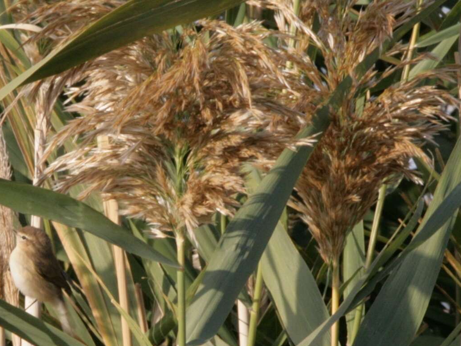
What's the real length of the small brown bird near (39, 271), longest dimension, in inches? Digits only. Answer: 5.0
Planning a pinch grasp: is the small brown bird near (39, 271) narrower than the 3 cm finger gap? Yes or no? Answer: No.
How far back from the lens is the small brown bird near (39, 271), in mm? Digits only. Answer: 1483
